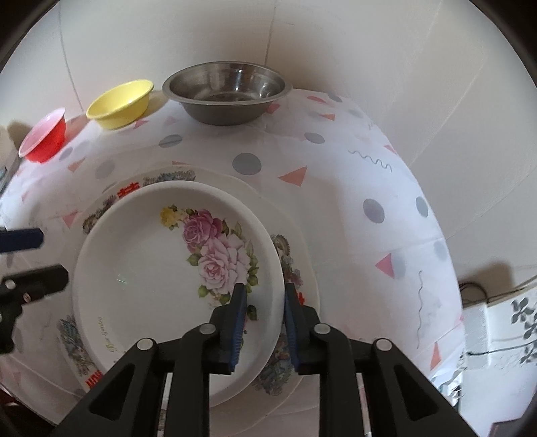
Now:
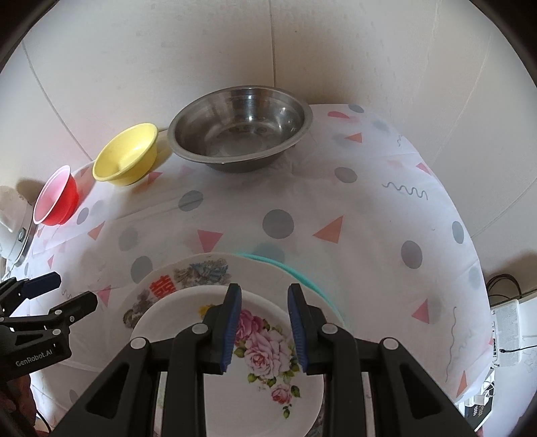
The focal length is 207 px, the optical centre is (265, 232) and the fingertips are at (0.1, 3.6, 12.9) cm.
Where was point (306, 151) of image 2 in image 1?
[281, 116]
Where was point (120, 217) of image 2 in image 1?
[102, 153]
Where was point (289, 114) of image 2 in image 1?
[271, 86]
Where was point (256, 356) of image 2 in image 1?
[211, 265]
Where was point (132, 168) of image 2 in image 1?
[123, 110]
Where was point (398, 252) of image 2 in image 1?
[360, 205]
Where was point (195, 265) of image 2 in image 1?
[166, 174]
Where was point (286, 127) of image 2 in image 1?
[265, 95]
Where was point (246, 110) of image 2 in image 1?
[234, 82]
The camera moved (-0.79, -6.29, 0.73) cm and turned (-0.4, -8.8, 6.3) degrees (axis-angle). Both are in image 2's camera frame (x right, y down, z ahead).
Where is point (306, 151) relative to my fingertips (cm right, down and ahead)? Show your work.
Same point in image 1: (281, 116)
Lens distortion: too large to triangulate
Depth by eye ≈ 24.4 cm
Right of the camera ≈ 5.3 cm
Down from the camera ≈ -10.3 cm
Offset = (right, down, depth) - fingertips = (5.3, -10.3, 24.4) - (0.1, 3.6, 12.9) = (5.2, -13.9, 11.5) cm
If I closed now, would that point be between the fingertips? no
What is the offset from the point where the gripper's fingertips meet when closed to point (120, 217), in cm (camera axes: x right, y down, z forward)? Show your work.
Same point in image 1: (102, 153)
Lens distortion: too large to triangulate
Depth by eye ≈ 21.2 cm
Right of the camera ≈ -18.0 cm
Down from the camera ≈ -1.8 cm
Offset = (right, down, depth) - fingertips = (-18.0, -1.8, 21.2) - (0.1, 3.6, 12.9) = (-18.1, -5.4, 8.3) cm
If I closed now, would that point be between the fingertips? no
